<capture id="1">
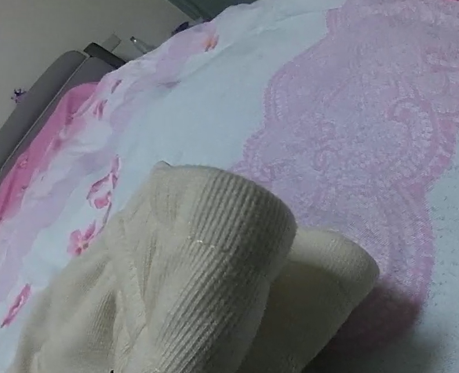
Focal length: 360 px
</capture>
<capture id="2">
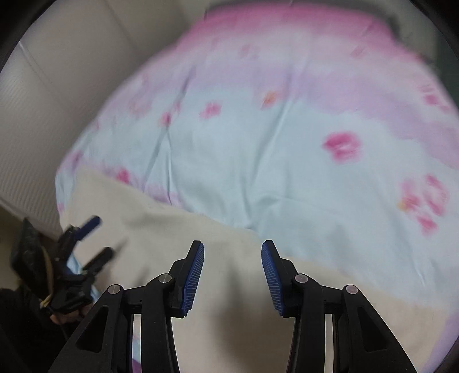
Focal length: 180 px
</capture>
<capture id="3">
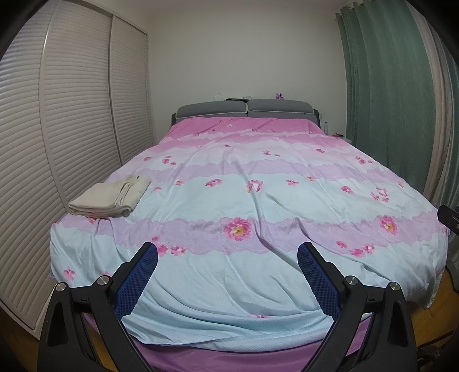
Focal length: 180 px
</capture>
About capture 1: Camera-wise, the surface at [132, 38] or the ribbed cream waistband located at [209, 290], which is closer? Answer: ribbed cream waistband located at [209, 290]
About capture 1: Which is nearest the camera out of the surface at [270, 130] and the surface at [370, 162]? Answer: surface at [370, 162]
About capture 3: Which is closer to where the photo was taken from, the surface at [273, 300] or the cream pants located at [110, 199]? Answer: surface at [273, 300]
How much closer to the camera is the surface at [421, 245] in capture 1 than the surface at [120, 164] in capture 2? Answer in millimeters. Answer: 354
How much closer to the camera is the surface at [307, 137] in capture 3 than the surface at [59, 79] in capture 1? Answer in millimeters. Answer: 586
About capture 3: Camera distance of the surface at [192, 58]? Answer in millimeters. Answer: 1943
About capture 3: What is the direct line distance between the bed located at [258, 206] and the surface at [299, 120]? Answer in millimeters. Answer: 1536
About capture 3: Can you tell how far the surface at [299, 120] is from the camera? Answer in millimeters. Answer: 1654
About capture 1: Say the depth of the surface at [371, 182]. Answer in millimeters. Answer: 123
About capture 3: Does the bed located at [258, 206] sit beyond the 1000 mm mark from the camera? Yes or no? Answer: No
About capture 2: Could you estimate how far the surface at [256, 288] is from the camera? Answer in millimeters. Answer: 210
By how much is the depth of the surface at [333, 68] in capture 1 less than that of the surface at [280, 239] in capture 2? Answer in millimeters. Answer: 43
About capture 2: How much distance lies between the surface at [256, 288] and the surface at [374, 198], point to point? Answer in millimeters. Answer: 213
